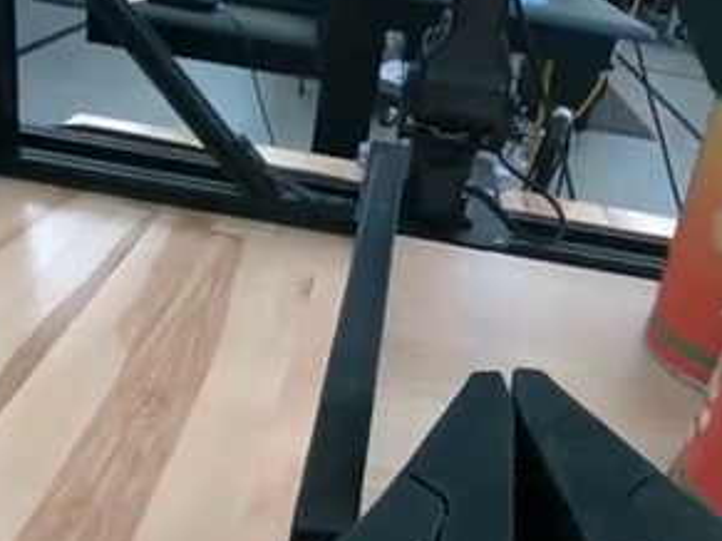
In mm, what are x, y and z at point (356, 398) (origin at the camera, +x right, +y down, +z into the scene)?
(-1, 27, 170)

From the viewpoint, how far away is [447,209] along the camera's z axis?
2.128 feet

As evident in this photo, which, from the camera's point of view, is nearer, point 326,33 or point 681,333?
point 681,333

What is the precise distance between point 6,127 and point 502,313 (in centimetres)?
50.8

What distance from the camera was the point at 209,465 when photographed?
0.40 m

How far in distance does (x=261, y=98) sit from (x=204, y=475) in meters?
0.72

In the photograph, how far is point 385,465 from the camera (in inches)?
7.78

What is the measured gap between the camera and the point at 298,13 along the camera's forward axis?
1021 millimetres

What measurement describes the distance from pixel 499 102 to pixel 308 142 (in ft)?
1.61

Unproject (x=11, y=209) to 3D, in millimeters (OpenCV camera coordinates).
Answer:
(-260, -46, 614)

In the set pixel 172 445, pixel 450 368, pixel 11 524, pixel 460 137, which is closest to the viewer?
pixel 450 368

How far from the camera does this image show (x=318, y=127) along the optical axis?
3.371ft

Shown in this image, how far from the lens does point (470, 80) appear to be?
58.5 cm

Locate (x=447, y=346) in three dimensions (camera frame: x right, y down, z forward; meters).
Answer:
(0.028, 0.024, 0.253)

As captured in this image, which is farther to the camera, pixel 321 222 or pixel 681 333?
pixel 321 222

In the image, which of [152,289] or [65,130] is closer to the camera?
[152,289]

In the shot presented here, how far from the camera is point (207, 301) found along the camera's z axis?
1.778ft

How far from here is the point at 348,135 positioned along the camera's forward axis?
1021mm

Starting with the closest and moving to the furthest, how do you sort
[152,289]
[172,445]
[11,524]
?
[11,524] < [172,445] < [152,289]

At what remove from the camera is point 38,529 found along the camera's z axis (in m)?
0.35

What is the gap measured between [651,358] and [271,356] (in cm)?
27.4

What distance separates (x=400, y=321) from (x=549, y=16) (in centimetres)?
88.9

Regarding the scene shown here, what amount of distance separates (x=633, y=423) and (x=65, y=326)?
365mm
